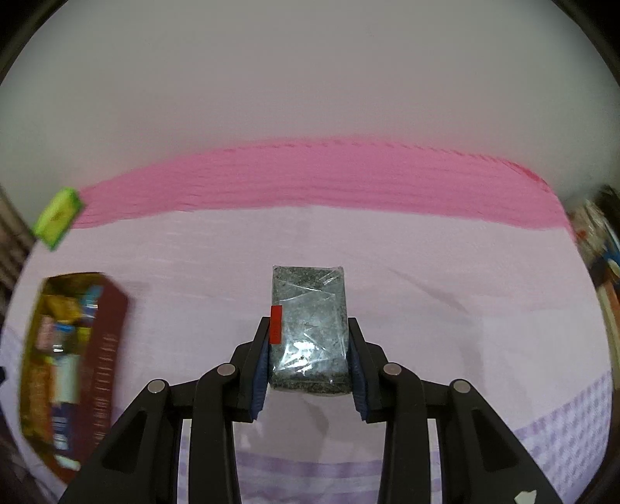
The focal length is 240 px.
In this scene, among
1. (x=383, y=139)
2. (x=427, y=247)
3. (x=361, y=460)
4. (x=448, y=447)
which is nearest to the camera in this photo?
(x=448, y=447)

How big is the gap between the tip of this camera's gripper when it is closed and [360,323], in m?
0.072

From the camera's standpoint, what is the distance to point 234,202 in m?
0.281

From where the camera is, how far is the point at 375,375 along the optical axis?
0.075 metres

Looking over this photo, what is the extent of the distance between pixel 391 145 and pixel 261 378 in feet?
1.196

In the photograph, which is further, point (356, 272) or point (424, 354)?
point (356, 272)

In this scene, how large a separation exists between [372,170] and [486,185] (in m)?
0.187

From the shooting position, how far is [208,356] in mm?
176

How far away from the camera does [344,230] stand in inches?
9.60

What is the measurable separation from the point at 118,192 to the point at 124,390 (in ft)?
1.224

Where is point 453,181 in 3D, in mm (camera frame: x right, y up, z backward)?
(208, 120, -285)

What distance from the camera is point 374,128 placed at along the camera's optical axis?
1.026ft

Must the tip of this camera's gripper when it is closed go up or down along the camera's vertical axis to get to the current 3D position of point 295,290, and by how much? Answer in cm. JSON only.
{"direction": "up", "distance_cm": 2.4}

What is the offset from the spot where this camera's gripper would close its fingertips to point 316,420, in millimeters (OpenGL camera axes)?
(5, -75, -16)

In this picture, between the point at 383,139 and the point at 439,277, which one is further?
the point at 383,139

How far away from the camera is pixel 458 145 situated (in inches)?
12.12

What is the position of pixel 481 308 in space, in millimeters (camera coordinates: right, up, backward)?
(166, -41, -183)

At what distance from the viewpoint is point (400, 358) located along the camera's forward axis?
167 millimetres

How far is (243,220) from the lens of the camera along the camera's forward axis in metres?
0.261

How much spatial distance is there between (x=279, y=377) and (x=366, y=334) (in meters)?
0.109

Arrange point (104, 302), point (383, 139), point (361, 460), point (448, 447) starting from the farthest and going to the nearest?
point (383, 139)
point (104, 302)
point (361, 460)
point (448, 447)

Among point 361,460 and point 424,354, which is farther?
point 424,354

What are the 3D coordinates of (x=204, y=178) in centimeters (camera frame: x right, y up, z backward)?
(-15.5, 12.8, -31.7)

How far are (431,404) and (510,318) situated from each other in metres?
0.196

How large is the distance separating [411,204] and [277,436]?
0.273m

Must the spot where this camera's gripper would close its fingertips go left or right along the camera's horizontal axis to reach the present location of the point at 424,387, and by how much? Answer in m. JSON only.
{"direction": "right", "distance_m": 0.040}

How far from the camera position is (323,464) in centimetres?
12.4
